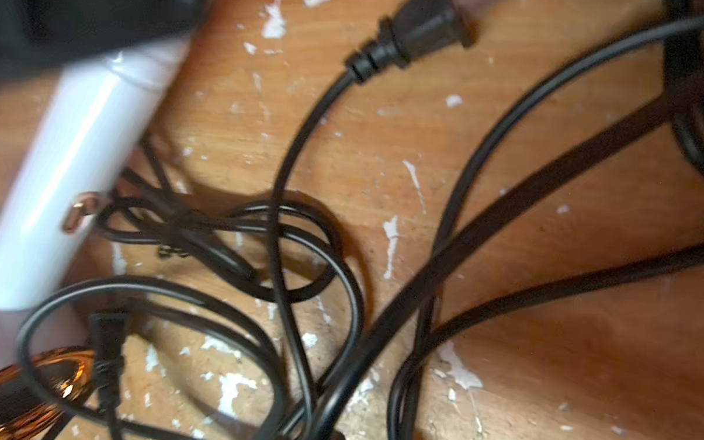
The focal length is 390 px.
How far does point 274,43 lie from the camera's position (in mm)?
166

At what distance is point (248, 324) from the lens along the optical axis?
0.483ft

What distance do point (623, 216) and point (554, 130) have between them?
0.099 feet

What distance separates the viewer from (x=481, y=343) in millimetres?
135

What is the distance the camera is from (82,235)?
0.548 ft

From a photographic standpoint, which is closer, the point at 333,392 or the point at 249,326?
the point at 333,392

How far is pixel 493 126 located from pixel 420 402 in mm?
92

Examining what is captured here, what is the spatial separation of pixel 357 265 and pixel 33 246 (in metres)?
0.141

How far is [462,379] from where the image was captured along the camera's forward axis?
137 millimetres

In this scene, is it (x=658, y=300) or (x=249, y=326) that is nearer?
(x=658, y=300)

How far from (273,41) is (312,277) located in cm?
9.4

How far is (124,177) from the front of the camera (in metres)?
0.171

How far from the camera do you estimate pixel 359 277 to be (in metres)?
0.151

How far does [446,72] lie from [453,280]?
66 mm

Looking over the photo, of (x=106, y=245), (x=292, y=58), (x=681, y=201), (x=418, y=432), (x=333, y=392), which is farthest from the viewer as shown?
(x=106, y=245)

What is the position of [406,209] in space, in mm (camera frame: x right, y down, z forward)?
(19, -3, 145)

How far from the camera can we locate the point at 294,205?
156 mm

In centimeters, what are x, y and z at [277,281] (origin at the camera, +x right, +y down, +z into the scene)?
(-2.8, 2.1, 14.0)

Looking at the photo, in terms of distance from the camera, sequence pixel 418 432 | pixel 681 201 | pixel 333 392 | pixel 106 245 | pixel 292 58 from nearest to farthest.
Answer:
pixel 333 392 < pixel 681 201 < pixel 418 432 < pixel 292 58 < pixel 106 245

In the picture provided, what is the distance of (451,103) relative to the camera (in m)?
0.140

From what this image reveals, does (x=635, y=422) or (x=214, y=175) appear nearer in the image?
(x=635, y=422)

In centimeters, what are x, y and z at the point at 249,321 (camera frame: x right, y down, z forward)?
(-4.0, 3.7, 14.8)

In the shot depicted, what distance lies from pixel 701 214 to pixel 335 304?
11.2 centimetres
